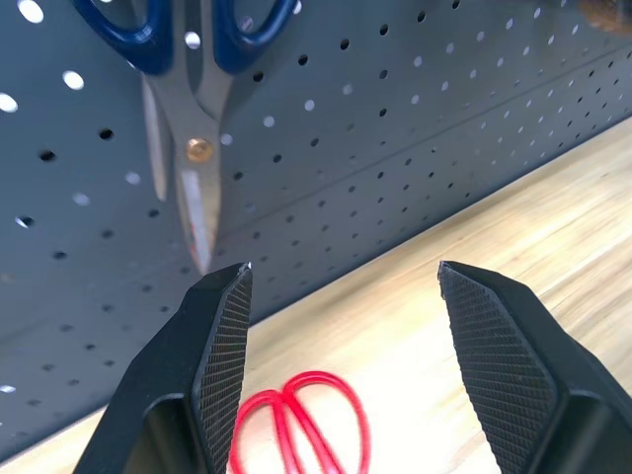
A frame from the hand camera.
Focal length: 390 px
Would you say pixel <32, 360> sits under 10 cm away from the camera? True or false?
false

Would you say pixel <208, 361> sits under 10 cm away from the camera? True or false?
true

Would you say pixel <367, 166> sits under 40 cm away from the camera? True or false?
true

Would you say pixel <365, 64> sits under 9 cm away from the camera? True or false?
false

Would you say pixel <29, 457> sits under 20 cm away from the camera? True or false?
false

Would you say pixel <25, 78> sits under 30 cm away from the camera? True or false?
true

